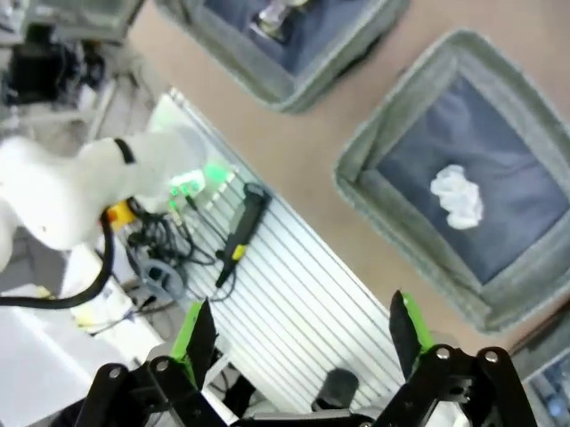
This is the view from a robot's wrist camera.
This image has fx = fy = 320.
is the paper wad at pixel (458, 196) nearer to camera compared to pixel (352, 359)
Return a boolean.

True

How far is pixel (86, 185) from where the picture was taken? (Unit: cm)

Around 40.5cm.

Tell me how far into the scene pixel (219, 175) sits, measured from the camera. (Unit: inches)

Around 25.6in.

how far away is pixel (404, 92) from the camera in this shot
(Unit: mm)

Around 325mm.

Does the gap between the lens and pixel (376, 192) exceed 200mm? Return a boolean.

True

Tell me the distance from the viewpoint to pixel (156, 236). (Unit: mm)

Around 779mm.

